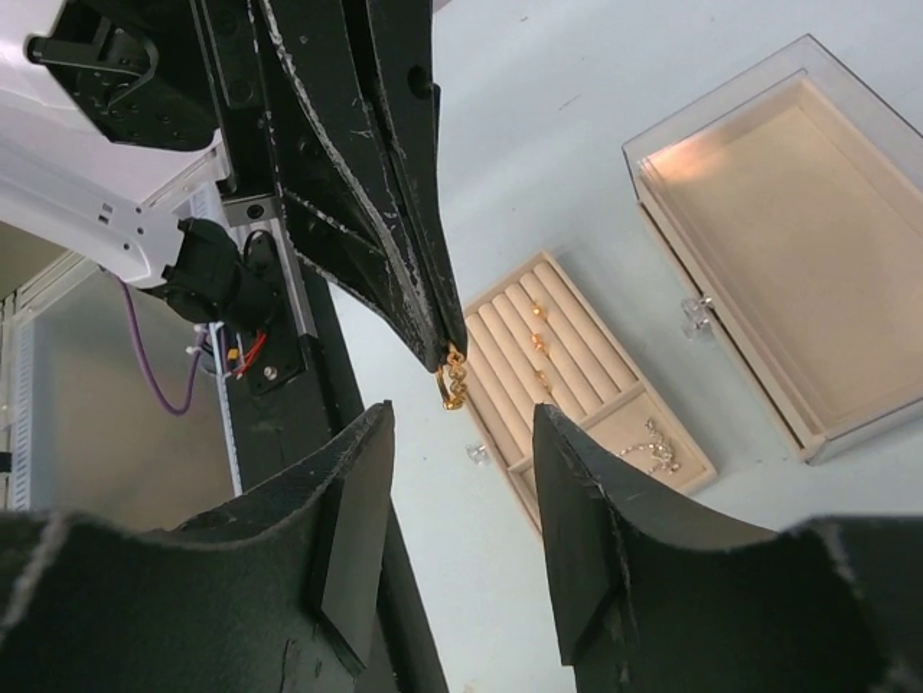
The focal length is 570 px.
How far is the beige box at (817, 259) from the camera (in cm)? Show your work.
Real size ≈ 24.5 cm
Edge pixels: (734, 81), (894, 423)
Size in pixels = √((894 - 734)² + (423 - 81)²) = 378 px
Depth = focal length × real size / size in pixels = 570 × 24.5 / 378 = 36.9 cm
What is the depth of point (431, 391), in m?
0.522
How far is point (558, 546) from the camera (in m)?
0.109
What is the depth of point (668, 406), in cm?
40.2
